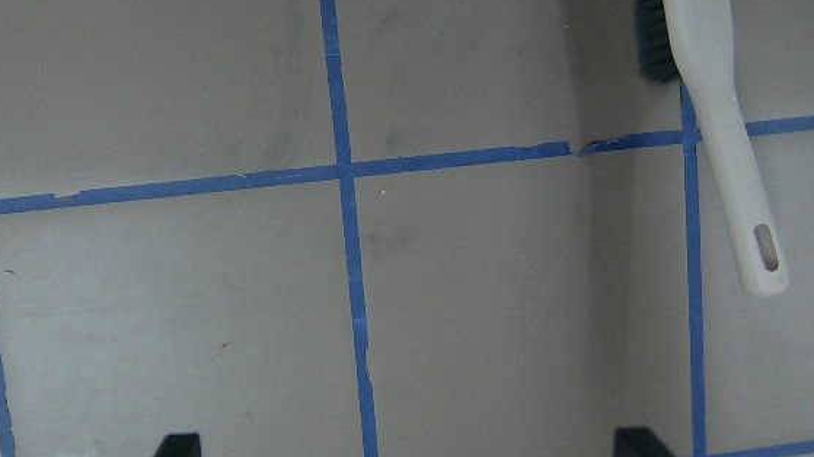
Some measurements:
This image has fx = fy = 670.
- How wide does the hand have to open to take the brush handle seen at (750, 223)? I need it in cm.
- 2.4 cm
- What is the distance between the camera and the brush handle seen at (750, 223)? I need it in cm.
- 38.8 cm
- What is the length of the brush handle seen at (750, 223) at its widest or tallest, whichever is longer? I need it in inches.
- 4.9 in
